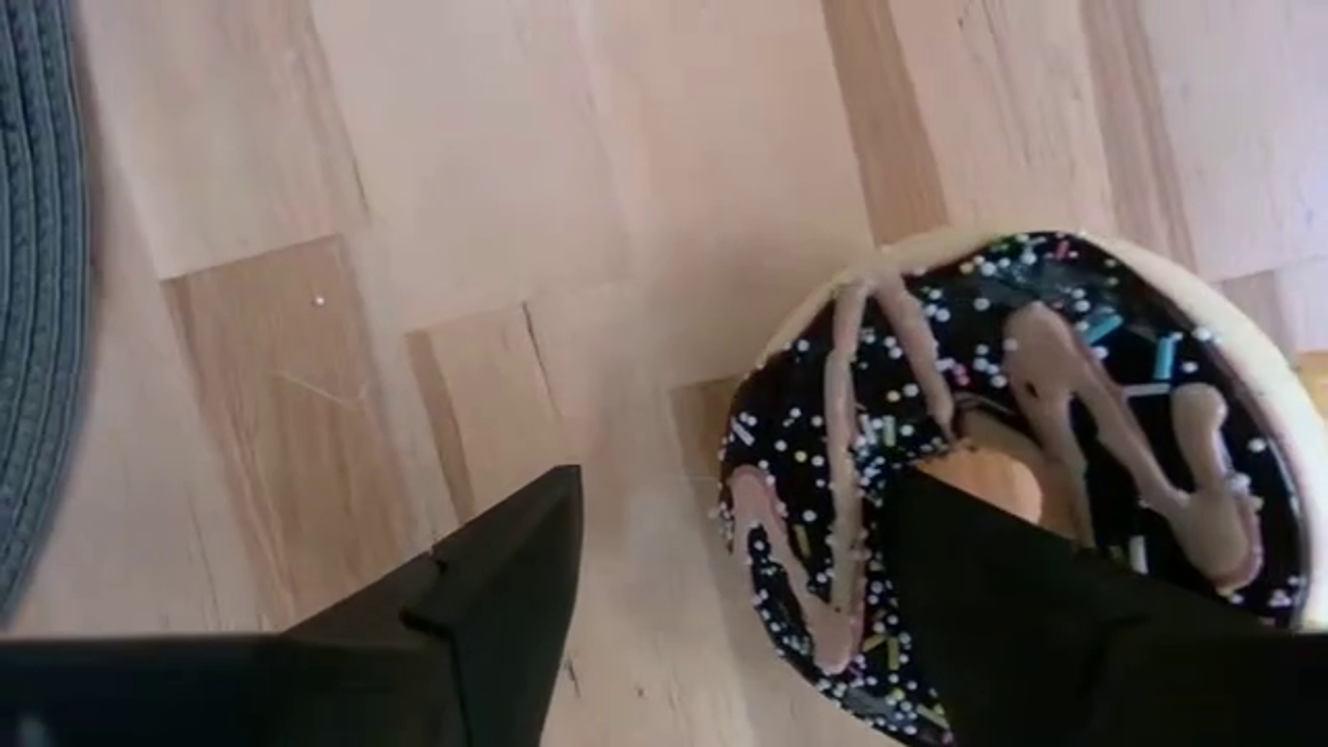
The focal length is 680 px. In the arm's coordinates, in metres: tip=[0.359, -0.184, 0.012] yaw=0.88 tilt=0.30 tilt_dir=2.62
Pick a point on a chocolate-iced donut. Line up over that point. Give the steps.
Chocolate-iced donut: pixel (999, 413)
Where the gripper would land: (741, 491)
Gap right in the image ≈ 0.033 m
Gap up in the image ≈ 0.015 m
Image right, in the arm's axes = (cos(yaw), sin(yaw)) = (cos(0.88), sin(0.88)) = (0.637, 0.771)
Image up, in the arm's axes = (-sin(yaw), cos(yaw)) = (-0.771, 0.637)
Move = gap right * image right + gap up * image up = 0.033 * (0.637, 0.771) + 0.015 * (-0.771, 0.637) = (0.009, 0.035) m
Goal = tip + move = (0.359, -0.184) + (0.009, 0.035) = (0.368, -0.149) m
Length of the move = sqrt(0.009^2 + 0.035^2) = 0.036 m
Lined up before the move (within 0.02 m)? 0.036 >= 0.02, so no
